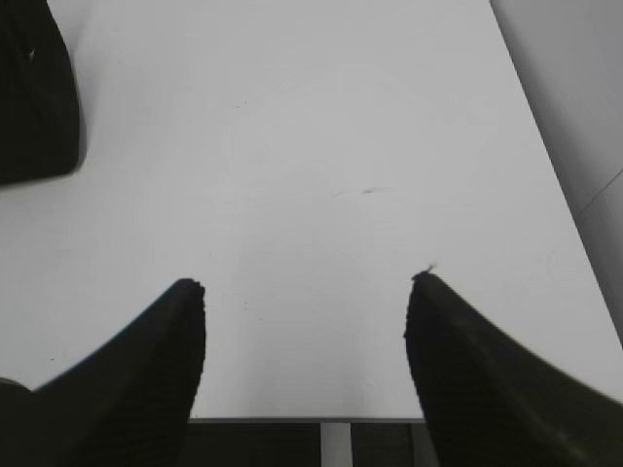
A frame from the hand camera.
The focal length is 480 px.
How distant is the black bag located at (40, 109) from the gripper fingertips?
0.302 meters

